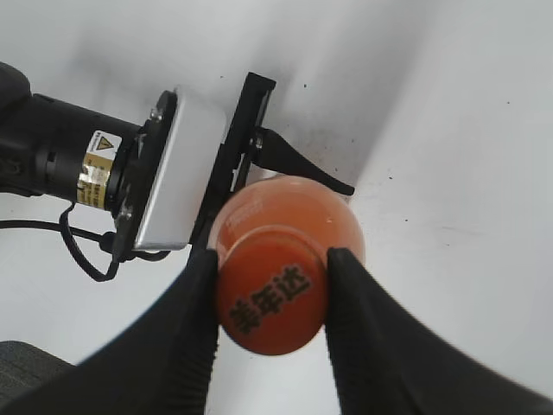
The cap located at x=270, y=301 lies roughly 1.5 cm from the fingertips.
